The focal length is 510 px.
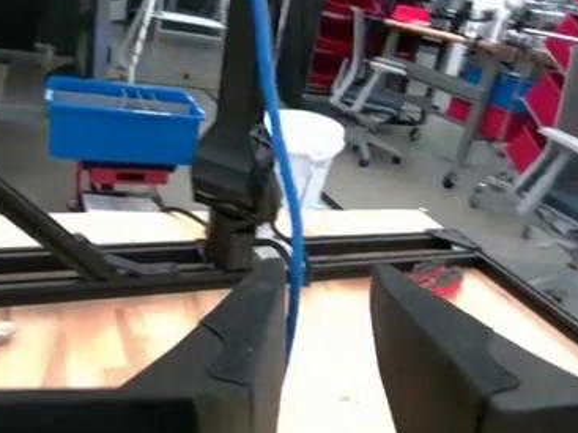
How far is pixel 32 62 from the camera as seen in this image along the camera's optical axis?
290.4 centimetres

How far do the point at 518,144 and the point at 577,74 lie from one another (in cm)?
103.0

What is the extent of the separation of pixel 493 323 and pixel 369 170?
9.460 ft

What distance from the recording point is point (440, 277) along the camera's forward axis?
0.64 metres

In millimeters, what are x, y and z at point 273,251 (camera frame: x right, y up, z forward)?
(-18, -39, 582)

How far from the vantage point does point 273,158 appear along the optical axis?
50.7 cm

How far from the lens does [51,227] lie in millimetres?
448

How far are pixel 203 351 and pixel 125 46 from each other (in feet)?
14.15

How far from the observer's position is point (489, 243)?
272.8 centimetres

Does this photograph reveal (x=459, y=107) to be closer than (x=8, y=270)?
No

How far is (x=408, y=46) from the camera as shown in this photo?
384.8 centimetres

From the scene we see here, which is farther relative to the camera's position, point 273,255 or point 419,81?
point 419,81

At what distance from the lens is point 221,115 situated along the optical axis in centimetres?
48.2

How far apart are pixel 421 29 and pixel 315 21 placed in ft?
3.88

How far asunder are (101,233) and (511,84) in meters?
3.17

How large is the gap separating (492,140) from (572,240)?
4.916 feet

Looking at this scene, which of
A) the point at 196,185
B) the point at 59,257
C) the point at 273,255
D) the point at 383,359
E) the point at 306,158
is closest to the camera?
the point at 383,359

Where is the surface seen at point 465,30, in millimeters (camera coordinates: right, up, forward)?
(1135, 1199, 3240)

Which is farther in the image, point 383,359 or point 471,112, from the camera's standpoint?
point 471,112

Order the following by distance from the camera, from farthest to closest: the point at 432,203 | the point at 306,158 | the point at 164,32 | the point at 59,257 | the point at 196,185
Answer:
the point at 164,32, the point at 432,203, the point at 306,158, the point at 196,185, the point at 59,257

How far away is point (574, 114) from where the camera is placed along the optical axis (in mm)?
2018

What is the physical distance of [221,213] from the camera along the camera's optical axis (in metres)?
0.54

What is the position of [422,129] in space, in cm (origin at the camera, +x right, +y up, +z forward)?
(121.9, 79.5, 463.8)
